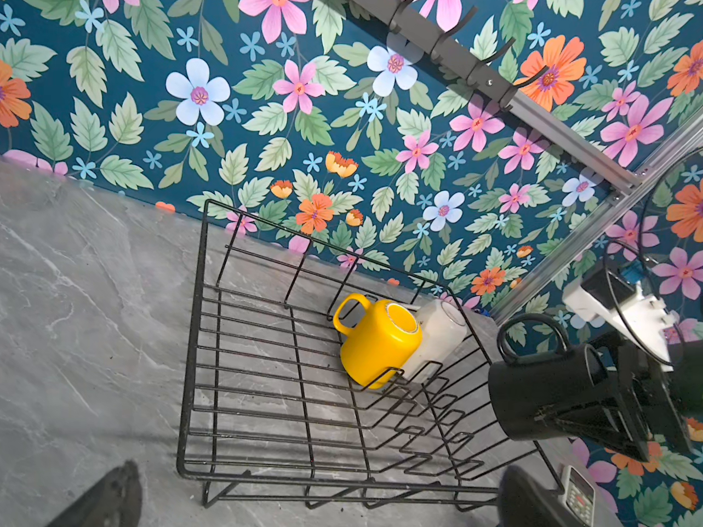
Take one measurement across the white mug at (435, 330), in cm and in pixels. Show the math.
Real size ≈ 12.0 cm
Edge pixels: (404, 371), (455, 306)
Size in pixels = √((455 - 404)² + (371 - 306)²) = 83 px
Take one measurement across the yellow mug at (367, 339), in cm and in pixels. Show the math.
Real size ≈ 11.2 cm
Edge pixels: (344, 367), (397, 303)
Size in pixels = √((397 - 344)² + (367 - 303)²) = 83 px
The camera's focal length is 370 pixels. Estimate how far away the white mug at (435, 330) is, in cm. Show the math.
Distance = focal length × real size / size in pixels = 370 × 12.0 / 83 = 53.5 cm
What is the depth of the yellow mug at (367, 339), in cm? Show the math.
Distance = focal length × real size / size in pixels = 370 × 11.2 / 83 = 49.9 cm
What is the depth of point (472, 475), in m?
0.534
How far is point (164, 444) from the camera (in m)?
0.366
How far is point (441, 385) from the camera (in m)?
0.645
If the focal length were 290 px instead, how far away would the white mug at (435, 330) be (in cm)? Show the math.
Distance = focal length × real size / size in pixels = 290 × 12.0 / 83 = 41.9 cm
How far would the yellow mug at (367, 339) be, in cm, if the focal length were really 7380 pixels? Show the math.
Distance = focal length × real size / size in pixels = 7380 × 11.2 / 83 = 995.9 cm
